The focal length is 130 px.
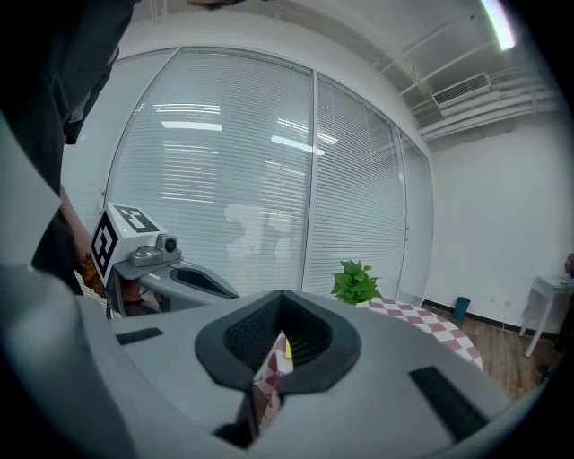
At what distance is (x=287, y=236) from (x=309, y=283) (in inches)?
11.69

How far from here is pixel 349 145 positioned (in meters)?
0.808

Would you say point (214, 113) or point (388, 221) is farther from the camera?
point (388, 221)

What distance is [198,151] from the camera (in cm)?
52.2

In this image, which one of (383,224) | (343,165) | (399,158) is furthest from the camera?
(399,158)

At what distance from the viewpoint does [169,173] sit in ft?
1.598

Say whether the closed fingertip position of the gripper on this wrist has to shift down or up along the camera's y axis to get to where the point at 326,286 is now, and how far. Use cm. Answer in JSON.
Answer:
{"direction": "down", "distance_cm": 29.6}

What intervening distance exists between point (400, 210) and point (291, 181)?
1114 millimetres

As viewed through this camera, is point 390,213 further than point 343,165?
Yes

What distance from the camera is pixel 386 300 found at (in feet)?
2.082

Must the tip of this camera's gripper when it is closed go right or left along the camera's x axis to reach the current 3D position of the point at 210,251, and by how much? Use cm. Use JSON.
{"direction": "left", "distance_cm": 33.6}

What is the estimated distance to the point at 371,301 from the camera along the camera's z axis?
2.062ft

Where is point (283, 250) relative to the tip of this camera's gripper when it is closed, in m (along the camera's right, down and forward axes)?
(-0.010, 0.063, 0.555)

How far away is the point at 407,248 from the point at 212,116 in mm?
1886

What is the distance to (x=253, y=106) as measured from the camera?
22.87 inches

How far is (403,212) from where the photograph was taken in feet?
3.499

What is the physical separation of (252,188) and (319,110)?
0.717 metres

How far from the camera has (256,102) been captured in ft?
1.919

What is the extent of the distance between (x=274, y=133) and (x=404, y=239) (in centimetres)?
144.5

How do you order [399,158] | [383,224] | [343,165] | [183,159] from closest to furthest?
1. [183,159]
2. [343,165]
3. [383,224]
4. [399,158]

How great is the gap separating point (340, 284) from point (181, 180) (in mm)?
805

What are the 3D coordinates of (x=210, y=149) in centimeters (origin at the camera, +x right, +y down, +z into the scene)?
(-36.5, -37.0, 53.8)

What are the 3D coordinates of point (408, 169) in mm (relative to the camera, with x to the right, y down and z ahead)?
(1360, -645, 1145)

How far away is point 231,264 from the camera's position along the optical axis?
582mm

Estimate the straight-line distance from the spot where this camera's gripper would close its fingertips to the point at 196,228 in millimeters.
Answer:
579

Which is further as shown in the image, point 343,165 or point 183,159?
point 343,165

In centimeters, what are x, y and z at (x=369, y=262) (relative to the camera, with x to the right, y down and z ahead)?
(59.4, 25.2, 86.8)
